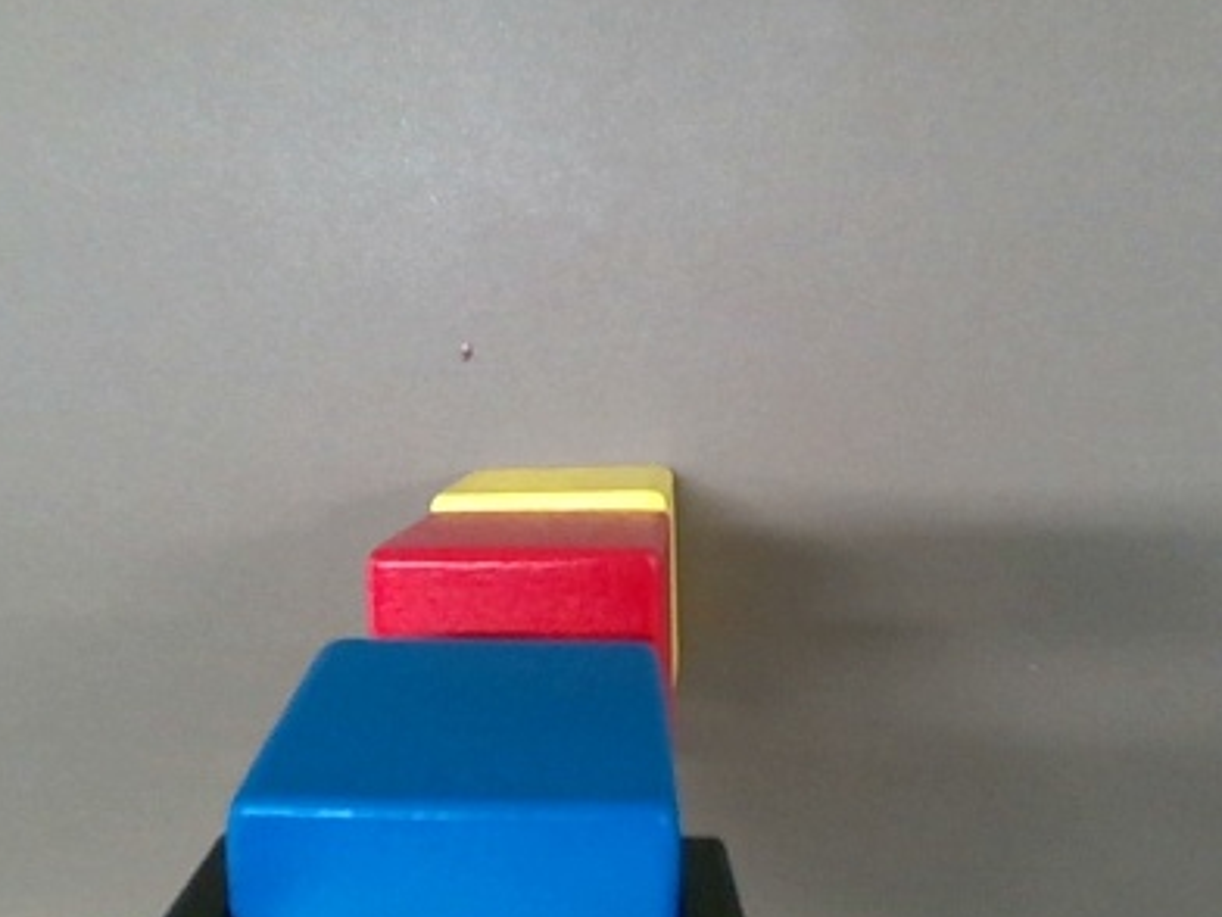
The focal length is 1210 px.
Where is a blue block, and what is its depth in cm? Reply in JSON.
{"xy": [459, 912], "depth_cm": 13.1}
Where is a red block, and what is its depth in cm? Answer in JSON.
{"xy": [522, 584], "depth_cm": 19.2}
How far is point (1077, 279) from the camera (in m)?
0.27
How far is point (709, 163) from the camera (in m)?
0.28
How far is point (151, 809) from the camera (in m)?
0.31
